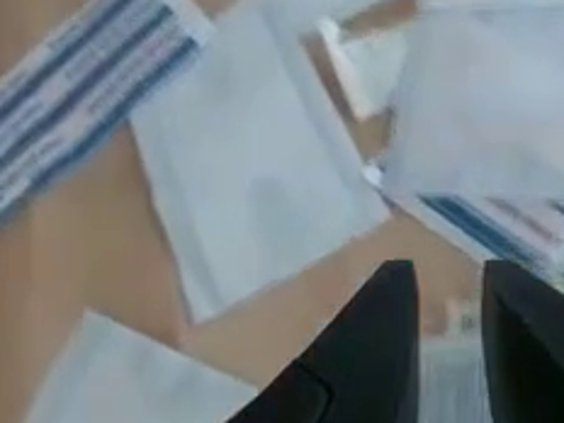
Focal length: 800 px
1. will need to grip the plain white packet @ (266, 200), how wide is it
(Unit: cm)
5.4 cm
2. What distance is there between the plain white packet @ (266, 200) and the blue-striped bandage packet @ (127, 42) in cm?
8.1 cm
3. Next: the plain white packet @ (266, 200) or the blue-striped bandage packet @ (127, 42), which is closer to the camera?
the plain white packet
